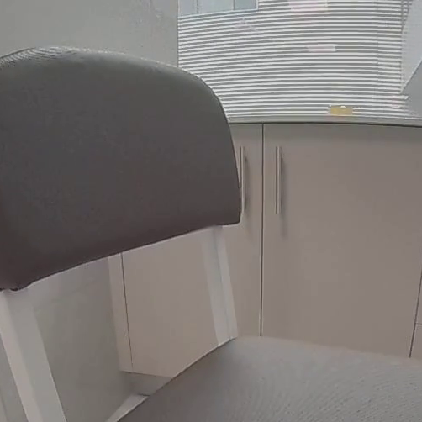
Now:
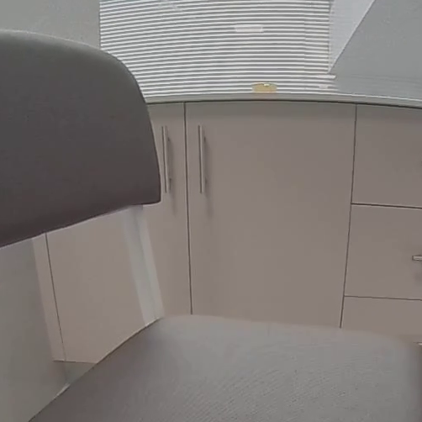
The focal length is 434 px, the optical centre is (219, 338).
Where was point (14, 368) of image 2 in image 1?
[83, 377]
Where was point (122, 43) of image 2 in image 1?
[198, 62]
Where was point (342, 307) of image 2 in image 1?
[413, 334]
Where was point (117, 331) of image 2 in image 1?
[190, 348]
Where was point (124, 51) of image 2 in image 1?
[202, 71]
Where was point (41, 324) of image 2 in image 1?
[112, 336]
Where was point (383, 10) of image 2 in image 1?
out of view
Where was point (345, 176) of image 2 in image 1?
[421, 202]
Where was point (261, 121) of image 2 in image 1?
[337, 144]
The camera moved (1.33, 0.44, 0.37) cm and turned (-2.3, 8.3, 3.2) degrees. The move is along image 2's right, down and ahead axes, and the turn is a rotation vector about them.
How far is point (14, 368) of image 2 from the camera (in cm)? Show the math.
Same point in image 1: (83, 377)
Lens distortion: too large to triangulate
Estimated depth ≈ 101.3 cm
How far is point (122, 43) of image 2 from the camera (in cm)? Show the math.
Same point in image 1: (198, 62)
Lens distortion: too large to triangulate
Estimated depth ≈ 130.3 cm
